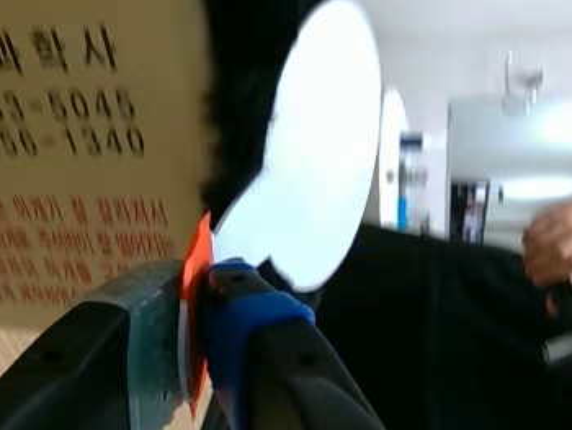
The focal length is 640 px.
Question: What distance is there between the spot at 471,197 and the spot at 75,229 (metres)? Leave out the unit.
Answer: 2.464

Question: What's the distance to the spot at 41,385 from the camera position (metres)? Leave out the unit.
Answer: 0.074

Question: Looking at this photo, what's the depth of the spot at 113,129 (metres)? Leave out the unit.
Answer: 0.125

